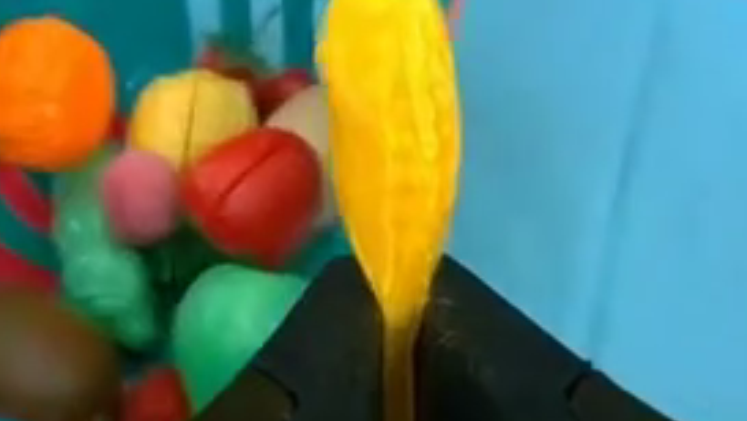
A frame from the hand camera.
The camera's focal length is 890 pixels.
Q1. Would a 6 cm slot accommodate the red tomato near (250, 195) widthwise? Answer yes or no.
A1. yes

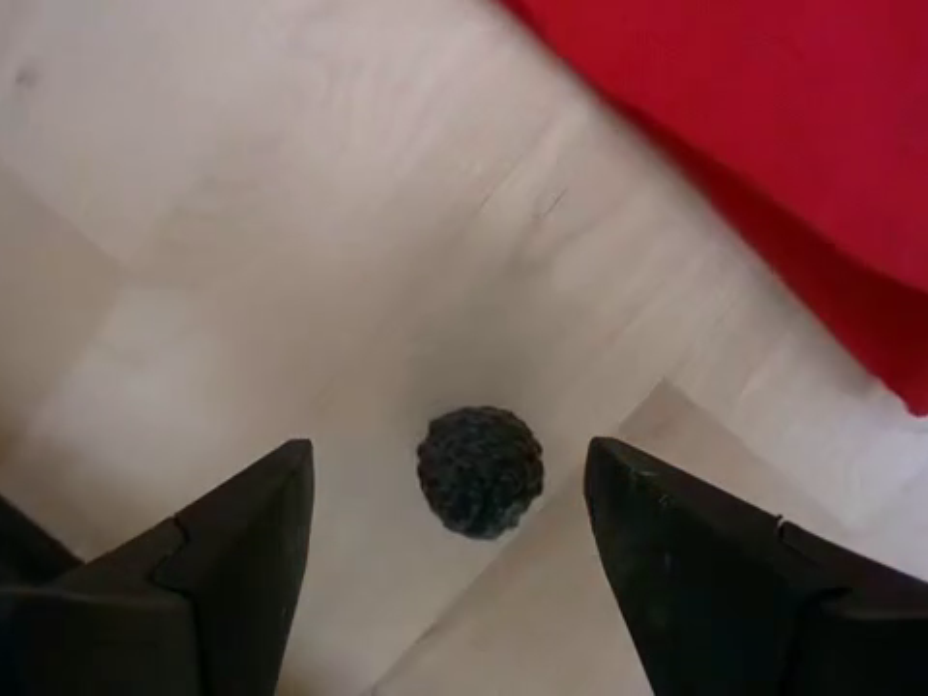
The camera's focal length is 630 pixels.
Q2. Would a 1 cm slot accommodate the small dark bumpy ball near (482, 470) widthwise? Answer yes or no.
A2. no

